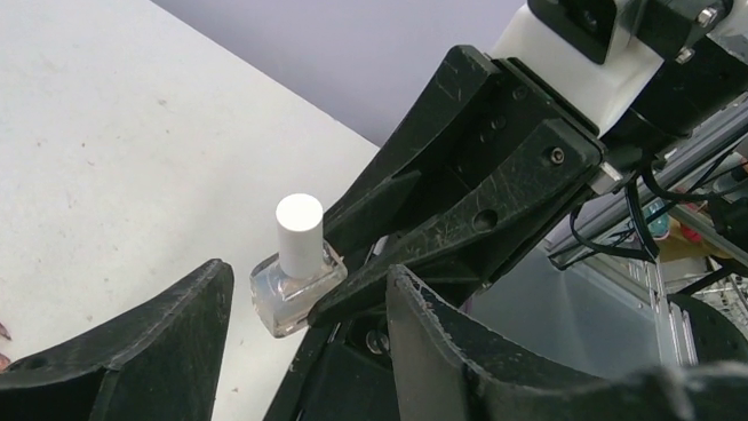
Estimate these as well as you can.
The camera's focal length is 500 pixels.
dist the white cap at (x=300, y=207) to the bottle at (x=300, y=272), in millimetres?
Approx. 30 mm.
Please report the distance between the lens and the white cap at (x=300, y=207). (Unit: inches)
Approx. 6.3 in.
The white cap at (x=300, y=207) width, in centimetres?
Approx. 1.5 cm.
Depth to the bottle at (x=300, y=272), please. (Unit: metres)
Approx. 0.179 m.
